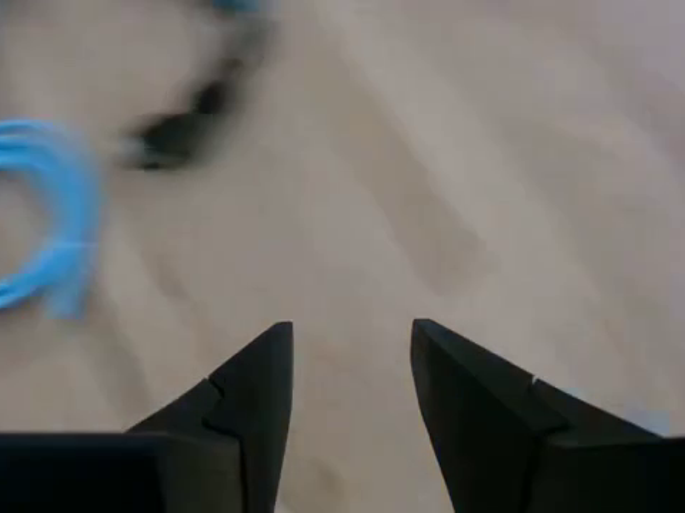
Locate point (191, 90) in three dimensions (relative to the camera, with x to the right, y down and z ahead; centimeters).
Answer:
(-11.0, -12.1, 32.5)

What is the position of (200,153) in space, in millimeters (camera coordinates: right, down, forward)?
(-99, -72, 312)

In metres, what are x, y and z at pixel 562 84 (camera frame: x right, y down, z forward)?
(0.155, -0.122, 0.337)

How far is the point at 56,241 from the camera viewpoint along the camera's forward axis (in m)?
0.283

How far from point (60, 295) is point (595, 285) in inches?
13.68

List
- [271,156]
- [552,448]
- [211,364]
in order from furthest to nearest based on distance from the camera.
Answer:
[271,156]
[211,364]
[552,448]

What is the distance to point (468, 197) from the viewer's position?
316 mm

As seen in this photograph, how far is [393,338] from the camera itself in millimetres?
294

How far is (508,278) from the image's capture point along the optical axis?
30.5 cm

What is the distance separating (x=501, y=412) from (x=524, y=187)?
0.280m

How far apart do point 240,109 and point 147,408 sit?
212 mm

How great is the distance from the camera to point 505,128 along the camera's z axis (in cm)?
32.8

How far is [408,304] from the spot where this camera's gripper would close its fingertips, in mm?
194

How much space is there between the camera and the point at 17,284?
27.7 cm

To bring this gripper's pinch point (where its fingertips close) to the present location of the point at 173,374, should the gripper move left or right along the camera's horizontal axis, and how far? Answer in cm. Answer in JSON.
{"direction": "left", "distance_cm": 10.9}

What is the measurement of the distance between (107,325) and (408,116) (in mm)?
249

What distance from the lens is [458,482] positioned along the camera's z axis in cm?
8.3

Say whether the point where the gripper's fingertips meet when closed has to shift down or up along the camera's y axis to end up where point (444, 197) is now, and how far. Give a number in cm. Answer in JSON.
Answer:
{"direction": "up", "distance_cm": 5.9}

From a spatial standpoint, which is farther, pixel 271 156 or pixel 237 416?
pixel 271 156

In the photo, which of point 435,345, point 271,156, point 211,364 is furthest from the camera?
point 271,156

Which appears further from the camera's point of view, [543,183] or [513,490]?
[543,183]

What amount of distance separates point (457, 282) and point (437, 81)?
14.5 centimetres

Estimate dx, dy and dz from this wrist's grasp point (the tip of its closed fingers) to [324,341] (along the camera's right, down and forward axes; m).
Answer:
(-0.014, 0.035, 0.182)

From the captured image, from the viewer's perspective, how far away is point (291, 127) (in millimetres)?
322

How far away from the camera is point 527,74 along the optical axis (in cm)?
33.8

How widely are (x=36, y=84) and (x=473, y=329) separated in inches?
14.00
